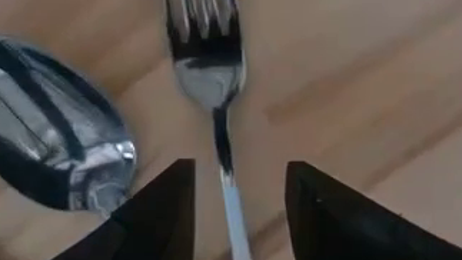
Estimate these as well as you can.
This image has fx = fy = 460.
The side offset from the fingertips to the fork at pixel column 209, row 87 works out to 0.009 m left.
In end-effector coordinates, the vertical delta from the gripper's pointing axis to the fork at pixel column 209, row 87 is 0.015 m up.
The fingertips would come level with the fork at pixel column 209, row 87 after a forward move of 0.028 m.
